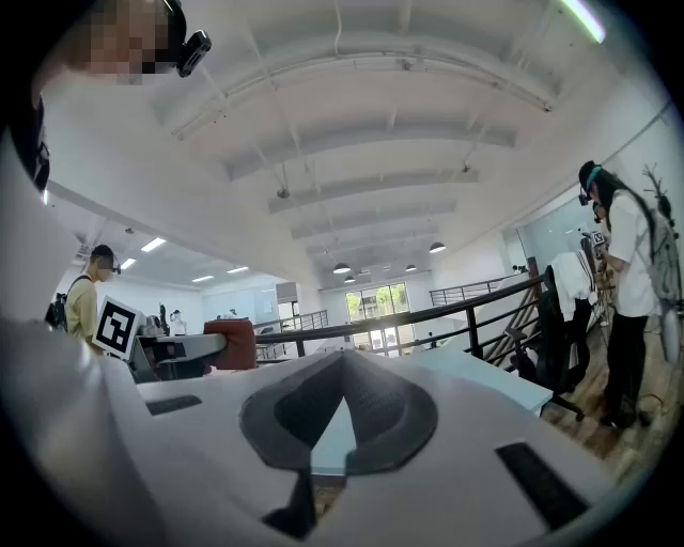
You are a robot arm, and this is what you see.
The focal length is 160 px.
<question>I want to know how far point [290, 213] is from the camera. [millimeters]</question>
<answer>3898</answer>
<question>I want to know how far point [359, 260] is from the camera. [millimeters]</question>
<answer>6658</answer>
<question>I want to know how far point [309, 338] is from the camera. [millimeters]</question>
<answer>1220</answer>
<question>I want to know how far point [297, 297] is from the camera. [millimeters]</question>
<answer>5398</answer>
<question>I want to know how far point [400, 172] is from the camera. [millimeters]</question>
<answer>3130</answer>
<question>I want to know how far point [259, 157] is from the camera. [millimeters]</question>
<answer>2125</answer>
